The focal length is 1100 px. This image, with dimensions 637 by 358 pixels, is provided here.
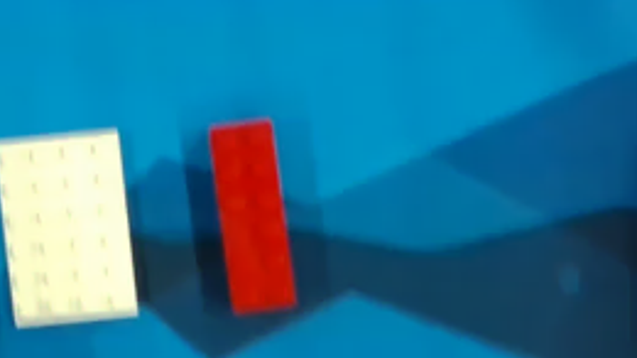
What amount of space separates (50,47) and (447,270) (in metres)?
0.118

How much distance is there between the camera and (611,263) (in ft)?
0.974

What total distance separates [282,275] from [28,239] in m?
0.066

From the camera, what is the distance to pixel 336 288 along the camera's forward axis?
29.0 centimetres

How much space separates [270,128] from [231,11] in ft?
0.107

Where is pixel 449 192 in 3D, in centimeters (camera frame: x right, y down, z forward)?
(3.4, 0.4, 29.3)

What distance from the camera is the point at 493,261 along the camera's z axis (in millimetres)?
294

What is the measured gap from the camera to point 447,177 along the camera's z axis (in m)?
0.293

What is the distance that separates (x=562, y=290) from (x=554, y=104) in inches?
1.89

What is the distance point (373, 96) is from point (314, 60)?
18mm

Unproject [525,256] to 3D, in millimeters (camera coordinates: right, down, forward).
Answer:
(53, 20, 295)

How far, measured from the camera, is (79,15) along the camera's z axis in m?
0.284

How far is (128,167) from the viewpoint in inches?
11.20

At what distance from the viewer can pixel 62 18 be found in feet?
0.929

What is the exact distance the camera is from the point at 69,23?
283mm

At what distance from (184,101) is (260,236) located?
4.1cm

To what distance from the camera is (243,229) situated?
27.7 centimetres

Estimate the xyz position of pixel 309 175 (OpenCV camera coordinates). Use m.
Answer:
(-0.002, -0.001, 0.289)
